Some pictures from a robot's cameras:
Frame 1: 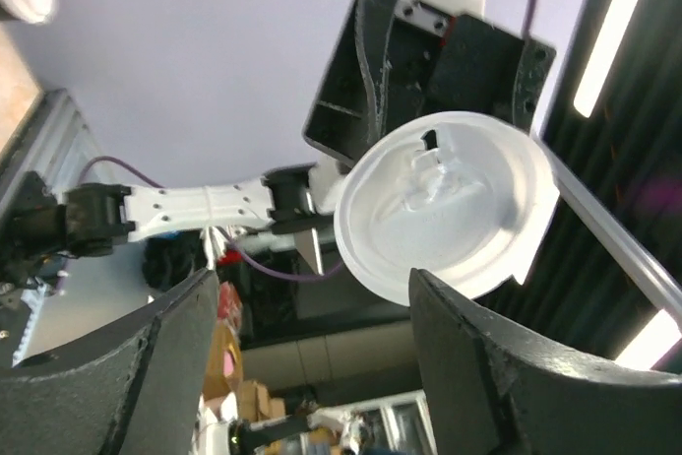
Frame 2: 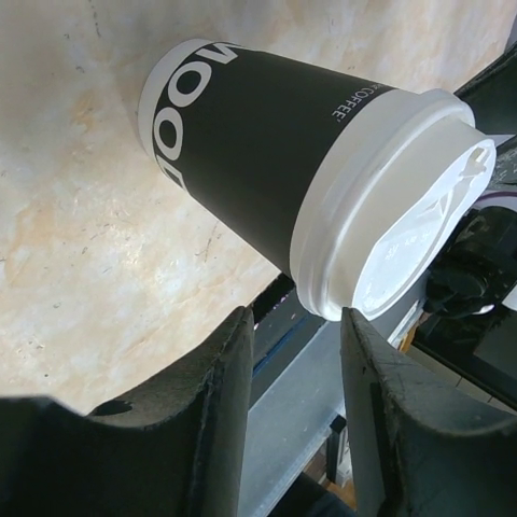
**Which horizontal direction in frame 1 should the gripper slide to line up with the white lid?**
Right

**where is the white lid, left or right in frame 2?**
Right

